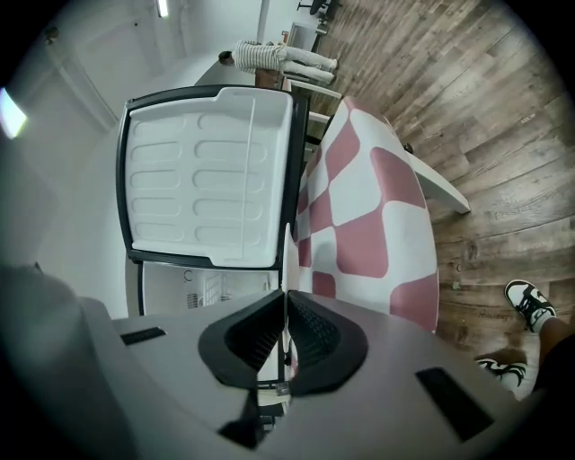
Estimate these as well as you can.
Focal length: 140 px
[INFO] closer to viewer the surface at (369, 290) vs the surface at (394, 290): the surface at (394, 290)
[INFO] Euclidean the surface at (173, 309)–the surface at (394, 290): 672 mm
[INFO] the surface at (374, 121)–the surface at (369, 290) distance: 201 mm
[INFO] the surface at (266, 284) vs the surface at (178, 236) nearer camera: the surface at (178, 236)
